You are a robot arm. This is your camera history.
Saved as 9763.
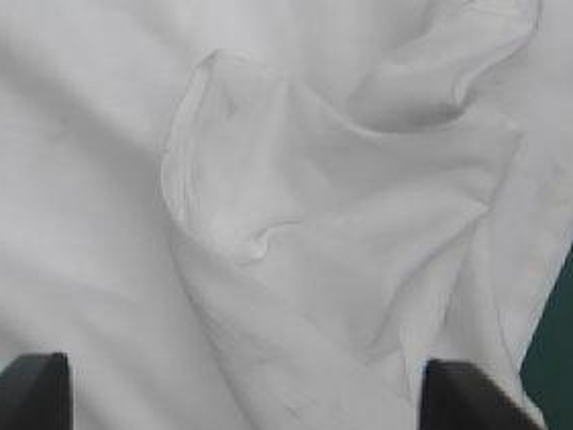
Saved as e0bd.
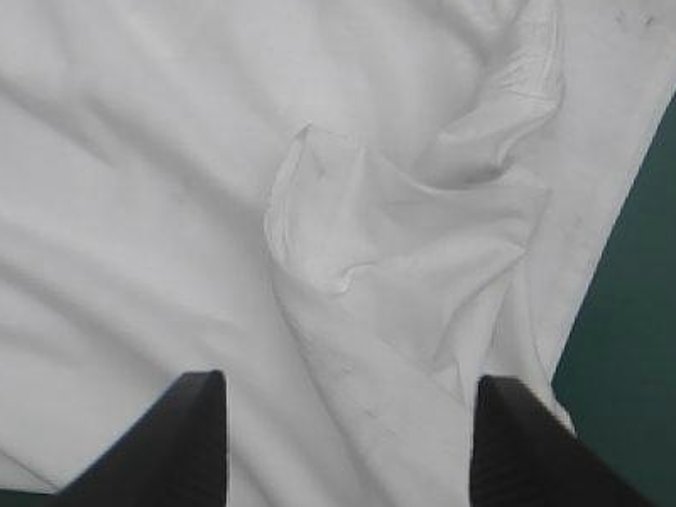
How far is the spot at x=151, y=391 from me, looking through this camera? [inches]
12.6 in
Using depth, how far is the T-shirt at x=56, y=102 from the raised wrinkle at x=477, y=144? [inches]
6.6 in
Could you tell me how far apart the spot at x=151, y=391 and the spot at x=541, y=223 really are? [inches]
6.2 in
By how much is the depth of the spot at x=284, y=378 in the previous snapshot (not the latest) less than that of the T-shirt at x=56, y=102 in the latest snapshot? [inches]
2.5 in
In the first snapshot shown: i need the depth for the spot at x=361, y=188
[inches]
11.1 in
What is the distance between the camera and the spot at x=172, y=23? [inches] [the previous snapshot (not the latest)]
11.7 in
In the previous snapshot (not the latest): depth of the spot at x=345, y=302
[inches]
11.0 in
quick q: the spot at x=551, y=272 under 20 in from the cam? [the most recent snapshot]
yes
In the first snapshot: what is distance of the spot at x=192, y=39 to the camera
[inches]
11.7 in
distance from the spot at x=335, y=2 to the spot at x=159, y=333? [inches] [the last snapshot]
5.5 in
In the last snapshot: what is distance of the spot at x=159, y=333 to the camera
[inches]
12.5 in
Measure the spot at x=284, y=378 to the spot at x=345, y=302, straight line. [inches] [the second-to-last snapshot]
1.2 in
